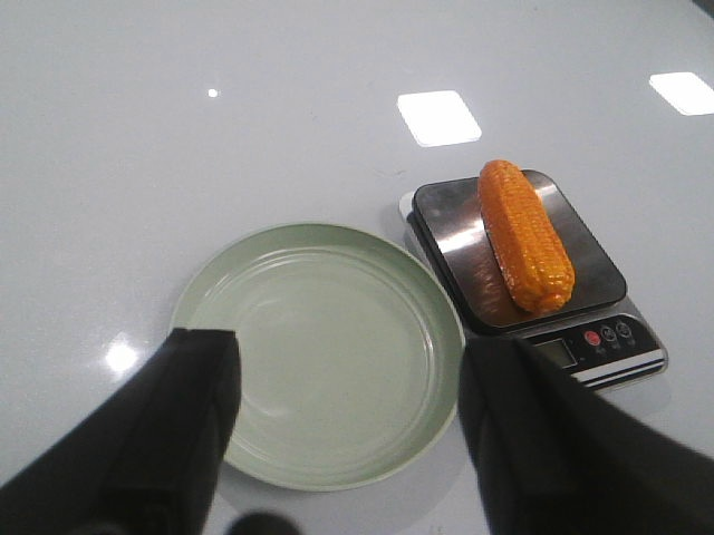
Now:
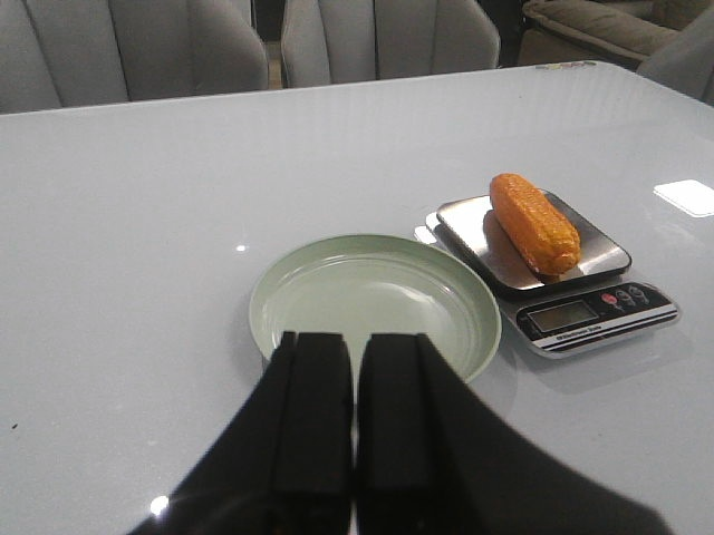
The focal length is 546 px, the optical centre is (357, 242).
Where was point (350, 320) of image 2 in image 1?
[298, 341]
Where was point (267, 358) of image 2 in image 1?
hidden
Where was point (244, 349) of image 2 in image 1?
hidden
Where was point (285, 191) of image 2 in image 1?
[240, 134]
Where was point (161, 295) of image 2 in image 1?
[75, 285]
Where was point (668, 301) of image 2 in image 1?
[657, 345]
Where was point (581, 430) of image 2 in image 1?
hidden
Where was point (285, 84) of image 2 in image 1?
out of view
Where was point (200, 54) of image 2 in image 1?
out of view
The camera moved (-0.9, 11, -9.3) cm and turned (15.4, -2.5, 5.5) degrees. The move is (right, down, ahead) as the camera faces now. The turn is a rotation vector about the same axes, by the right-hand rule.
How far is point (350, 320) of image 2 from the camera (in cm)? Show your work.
Same point in image 1: (298, 341)
Lens distortion: small
Corrected for the turn = (298, 341) rotated by (-15.4, 2.5, -5.5) degrees = (336, 508)
Shift in y = 508 − 320 = 188 px
Pixels from centre = 508 − 242 = 266 px
Depth = (focal length × move down − pixels from centre × move ahead) ÷ shift = (546 × 11 − 266 × (-9.3)) ÷ 188 = (6006 − (-2473.8)) ÷ 188 = 8479.8 ÷ 188 = 45.1 cm
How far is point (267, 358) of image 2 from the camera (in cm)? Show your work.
Same point in image 1: hidden, so can't triangulate
Estimated depth ≈ 38.3 cm
